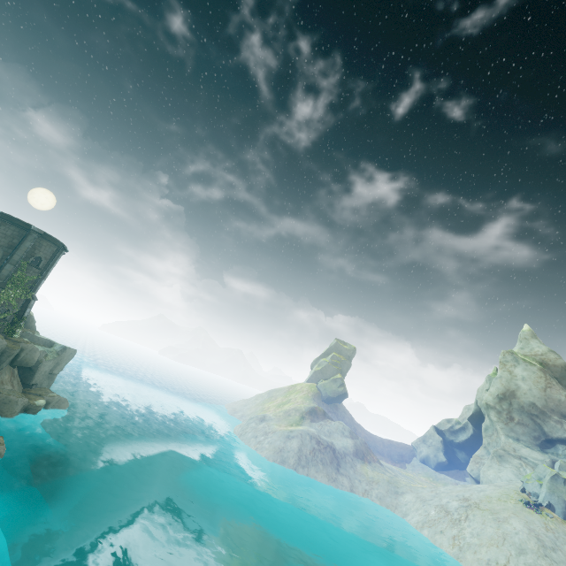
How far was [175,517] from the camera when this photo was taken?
92.9ft

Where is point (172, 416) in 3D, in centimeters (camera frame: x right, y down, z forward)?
(-2475, 3012, 6362)

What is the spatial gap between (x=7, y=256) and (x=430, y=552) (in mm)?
48575

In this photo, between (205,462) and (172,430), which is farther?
(172,430)

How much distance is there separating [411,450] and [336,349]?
1065 inches

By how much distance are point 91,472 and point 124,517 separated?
19.2 feet

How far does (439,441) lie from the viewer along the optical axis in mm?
57344

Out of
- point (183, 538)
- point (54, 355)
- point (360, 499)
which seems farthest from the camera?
point (360, 499)

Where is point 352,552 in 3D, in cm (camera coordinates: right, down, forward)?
(650, 2523, 2652)

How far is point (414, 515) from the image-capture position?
3275cm

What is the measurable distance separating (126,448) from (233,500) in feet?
58.6

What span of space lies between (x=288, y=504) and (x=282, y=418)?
17.2 metres

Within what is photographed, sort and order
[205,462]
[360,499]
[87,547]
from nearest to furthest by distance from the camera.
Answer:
1. [87,547]
2. [360,499]
3. [205,462]

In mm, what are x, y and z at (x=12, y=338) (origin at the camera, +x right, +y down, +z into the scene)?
(-24732, 5060, 25906)

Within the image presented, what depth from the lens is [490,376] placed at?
2079 inches

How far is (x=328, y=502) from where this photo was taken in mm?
32312

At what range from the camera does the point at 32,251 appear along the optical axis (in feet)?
86.9

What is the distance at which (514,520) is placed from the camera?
91.9 feet

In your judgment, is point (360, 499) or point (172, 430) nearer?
point (360, 499)

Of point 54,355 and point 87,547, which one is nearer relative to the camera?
point 87,547

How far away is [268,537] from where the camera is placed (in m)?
27.4

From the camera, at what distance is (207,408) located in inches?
2776

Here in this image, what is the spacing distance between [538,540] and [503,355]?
28.8 meters
